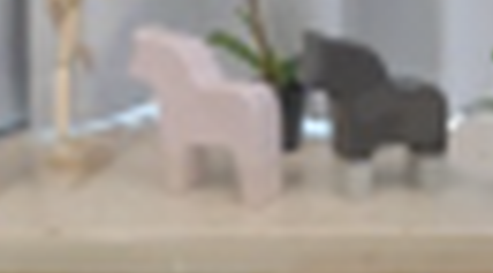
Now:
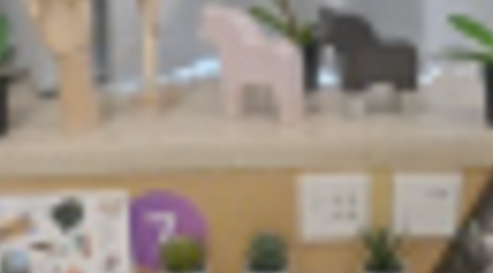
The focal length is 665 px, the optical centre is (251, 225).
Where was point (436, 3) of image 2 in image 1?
[460, 29]
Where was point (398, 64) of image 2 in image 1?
[418, 118]
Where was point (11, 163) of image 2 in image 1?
out of view
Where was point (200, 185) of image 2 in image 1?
out of view
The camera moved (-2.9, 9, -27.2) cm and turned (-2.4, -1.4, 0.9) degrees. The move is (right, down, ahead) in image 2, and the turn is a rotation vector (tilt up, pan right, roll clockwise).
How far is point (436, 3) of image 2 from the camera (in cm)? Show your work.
Same point in image 1: (460, 29)
Lens distortion: too large to triangulate
Depth ≈ 106.7 cm
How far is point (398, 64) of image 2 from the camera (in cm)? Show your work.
Same point in image 1: (418, 118)
Lens distortion: too large to triangulate
Depth ≈ 85.8 cm
